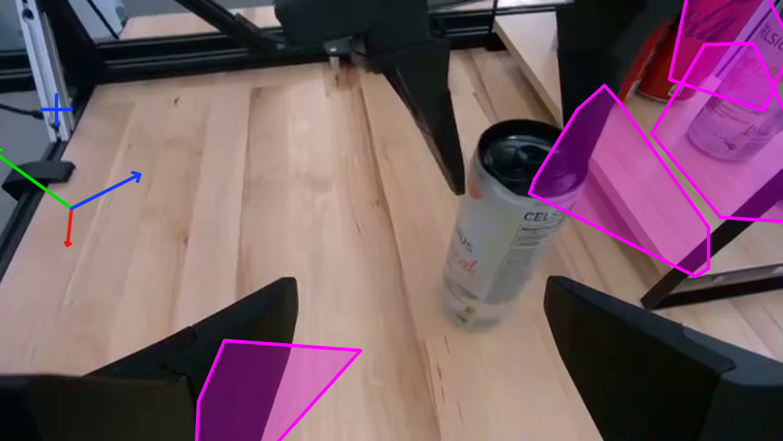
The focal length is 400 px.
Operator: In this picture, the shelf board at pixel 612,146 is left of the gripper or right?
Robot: Easy: right.
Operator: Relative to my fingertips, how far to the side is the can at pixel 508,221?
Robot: That's 4.9 centimetres right.
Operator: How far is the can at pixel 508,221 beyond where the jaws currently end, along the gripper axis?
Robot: About 8.9 centimetres along the axis.
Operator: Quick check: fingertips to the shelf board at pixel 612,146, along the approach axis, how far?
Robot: Around 27.1 centimetres to go.
